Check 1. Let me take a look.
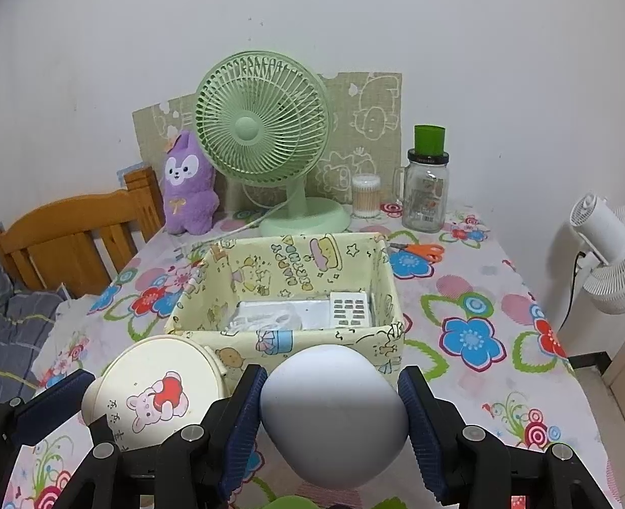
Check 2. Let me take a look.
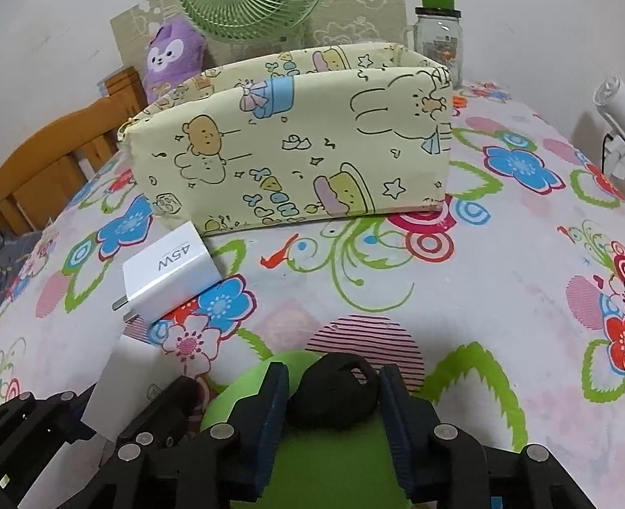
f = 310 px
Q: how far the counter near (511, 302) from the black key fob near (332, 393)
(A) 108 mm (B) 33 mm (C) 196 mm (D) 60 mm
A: A
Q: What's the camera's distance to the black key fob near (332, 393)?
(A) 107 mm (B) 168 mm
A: A
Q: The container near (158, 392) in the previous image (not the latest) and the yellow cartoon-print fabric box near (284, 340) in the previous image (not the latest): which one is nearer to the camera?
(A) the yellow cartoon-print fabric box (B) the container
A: B
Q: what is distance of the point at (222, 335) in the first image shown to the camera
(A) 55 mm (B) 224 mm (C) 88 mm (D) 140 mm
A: B
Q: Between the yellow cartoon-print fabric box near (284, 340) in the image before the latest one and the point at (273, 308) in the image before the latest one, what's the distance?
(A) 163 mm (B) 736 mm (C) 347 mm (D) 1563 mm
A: A
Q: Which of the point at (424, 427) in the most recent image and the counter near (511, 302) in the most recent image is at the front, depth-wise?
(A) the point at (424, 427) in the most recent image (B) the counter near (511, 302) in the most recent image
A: A
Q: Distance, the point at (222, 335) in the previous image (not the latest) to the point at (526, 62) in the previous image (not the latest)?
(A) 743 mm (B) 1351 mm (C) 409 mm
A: A
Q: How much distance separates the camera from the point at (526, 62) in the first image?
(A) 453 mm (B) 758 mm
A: A
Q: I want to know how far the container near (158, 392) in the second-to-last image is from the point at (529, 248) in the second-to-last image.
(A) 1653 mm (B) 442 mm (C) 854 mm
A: C
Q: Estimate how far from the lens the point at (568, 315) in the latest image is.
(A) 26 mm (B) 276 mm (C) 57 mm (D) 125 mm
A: D
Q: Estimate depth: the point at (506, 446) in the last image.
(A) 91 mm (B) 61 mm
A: A
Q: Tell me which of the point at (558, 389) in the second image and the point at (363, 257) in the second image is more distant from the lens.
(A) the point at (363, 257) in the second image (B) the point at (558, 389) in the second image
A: A
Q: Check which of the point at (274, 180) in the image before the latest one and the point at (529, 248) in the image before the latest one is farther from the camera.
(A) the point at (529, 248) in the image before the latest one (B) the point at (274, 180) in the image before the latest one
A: A
